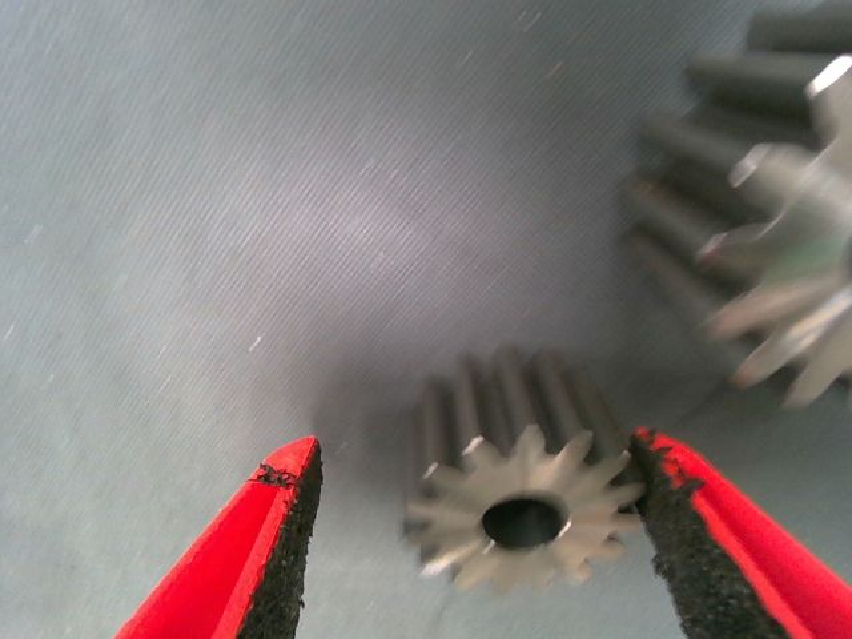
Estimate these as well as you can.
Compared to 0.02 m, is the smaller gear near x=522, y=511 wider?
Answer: yes
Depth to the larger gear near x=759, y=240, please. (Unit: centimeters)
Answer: approximately 6.0 cm
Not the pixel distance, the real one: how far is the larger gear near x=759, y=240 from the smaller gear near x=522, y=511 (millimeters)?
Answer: approximately 62 mm
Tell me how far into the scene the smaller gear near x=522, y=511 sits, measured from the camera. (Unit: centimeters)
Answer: approximately 9.5 cm
